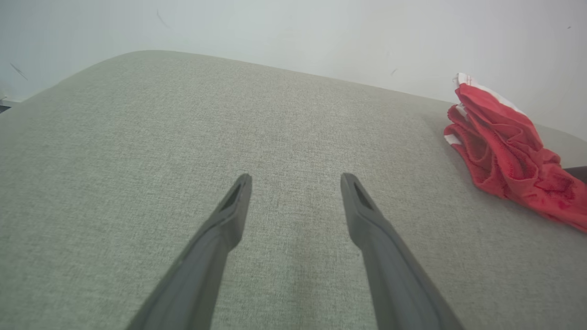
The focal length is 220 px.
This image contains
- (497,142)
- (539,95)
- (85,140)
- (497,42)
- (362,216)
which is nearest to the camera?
(362,216)

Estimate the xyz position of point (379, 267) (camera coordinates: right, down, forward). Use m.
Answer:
(0.026, 0.028, 0.066)

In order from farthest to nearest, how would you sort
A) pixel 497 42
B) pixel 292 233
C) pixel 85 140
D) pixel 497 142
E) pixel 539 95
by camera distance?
1. pixel 539 95
2. pixel 497 42
3. pixel 497 142
4. pixel 85 140
5. pixel 292 233

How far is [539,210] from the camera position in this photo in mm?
197

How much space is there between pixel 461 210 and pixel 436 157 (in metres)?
0.071

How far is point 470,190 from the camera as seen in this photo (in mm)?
219

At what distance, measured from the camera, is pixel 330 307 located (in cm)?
13.7

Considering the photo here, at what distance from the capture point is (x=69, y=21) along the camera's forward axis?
49.2cm

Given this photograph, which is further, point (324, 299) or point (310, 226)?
point (310, 226)

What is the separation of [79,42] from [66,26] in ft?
0.134

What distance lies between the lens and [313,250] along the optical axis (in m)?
0.156

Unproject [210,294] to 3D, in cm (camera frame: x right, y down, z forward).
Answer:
(-2.6, 3.7, 6.7)

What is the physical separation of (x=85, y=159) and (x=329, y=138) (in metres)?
0.222

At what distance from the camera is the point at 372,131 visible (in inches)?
10.35

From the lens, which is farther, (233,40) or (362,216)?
(233,40)

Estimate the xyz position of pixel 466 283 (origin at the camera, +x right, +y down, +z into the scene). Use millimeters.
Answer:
(128, 81, 158)

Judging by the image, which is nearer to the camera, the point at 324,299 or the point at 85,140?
the point at 324,299

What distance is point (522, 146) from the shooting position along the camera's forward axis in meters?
0.198

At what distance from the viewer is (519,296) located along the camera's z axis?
0.519ft

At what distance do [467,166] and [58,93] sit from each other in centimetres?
48.6

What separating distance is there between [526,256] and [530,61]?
25.90 inches

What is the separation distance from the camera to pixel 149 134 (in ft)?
0.671

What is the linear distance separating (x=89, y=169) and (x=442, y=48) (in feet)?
2.340
